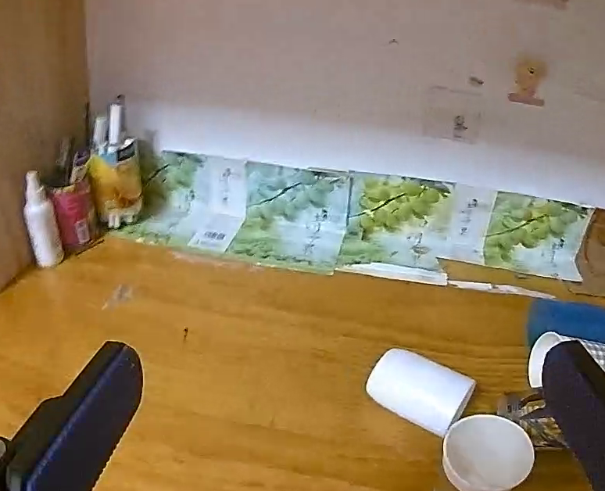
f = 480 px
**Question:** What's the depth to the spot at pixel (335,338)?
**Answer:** 535mm

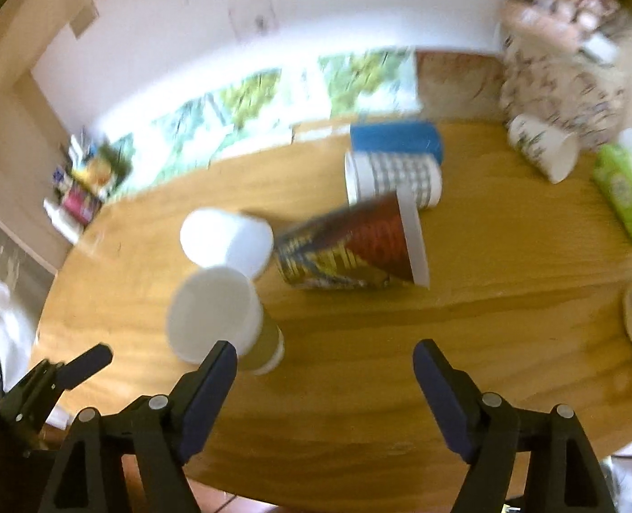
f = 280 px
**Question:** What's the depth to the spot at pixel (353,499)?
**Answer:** 146mm

